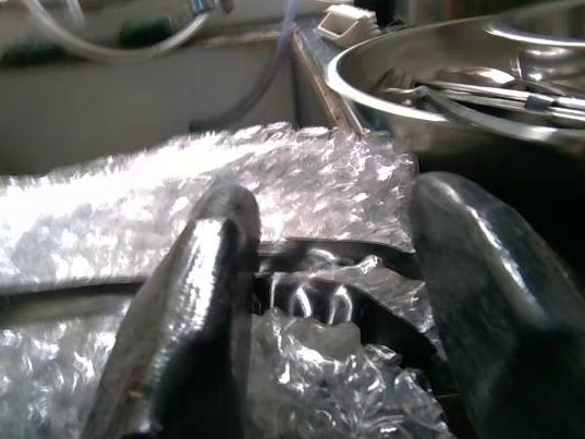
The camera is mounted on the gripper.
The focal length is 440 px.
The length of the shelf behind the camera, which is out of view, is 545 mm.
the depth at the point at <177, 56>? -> 0.504 meters from the camera.
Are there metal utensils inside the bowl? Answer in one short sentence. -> Yes, there are metal utensils in the bowl.
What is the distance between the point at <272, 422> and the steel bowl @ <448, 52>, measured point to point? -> Somewhere around 0.218 meters.
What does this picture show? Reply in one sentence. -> Two dark gripper fingers reach over crumpled bubble wrap with black curved objects on it, beside a shiny metal bowl holding utensils.
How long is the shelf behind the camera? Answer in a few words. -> 545 mm
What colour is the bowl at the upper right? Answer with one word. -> Silver
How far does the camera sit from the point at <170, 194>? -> Approximately 0.118 meters.
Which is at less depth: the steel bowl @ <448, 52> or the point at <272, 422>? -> That's the point at <272, 422>.
